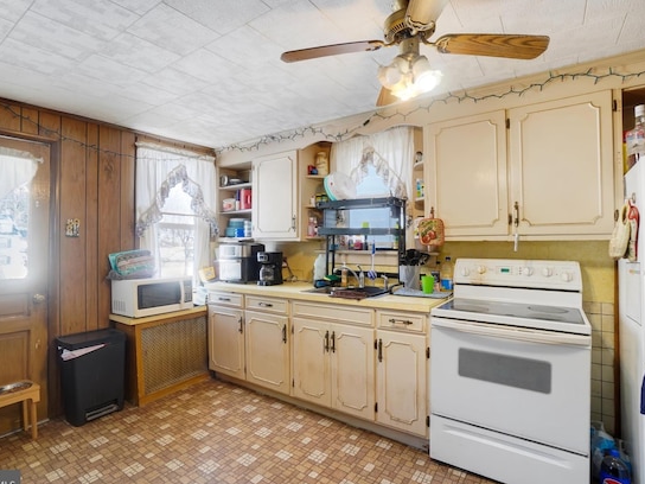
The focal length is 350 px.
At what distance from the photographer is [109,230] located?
302cm

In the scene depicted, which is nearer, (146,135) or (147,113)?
(147,113)

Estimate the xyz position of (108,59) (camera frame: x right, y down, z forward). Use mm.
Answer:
(-1173, -997, 1930)

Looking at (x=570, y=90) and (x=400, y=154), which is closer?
(x=570, y=90)

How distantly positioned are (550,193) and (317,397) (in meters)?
2.07

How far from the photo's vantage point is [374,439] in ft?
7.77

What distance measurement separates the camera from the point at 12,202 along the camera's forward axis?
2.51m

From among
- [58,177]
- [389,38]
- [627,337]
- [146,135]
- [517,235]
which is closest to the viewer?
[389,38]

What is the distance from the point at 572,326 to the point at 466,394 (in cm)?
65

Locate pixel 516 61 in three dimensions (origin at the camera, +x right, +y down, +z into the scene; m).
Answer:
(1.08, -1.01, 2.00)

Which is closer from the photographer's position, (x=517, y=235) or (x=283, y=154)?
(x=517, y=235)

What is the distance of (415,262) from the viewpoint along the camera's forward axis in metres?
2.62

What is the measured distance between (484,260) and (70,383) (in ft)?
10.1

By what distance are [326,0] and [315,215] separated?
2005mm

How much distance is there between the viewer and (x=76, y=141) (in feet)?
9.20

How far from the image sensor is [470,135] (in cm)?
236

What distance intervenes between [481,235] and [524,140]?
0.63 m

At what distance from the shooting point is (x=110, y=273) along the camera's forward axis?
2.96 m

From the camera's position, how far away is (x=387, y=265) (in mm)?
2966

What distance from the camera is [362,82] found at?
2259mm

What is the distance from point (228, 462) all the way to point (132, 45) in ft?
7.80

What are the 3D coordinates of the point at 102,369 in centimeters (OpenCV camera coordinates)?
(-166, 96, 265)

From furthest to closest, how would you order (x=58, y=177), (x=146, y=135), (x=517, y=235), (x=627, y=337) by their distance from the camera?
(x=146, y=135), (x=58, y=177), (x=517, y=235), (x=627, y=337)
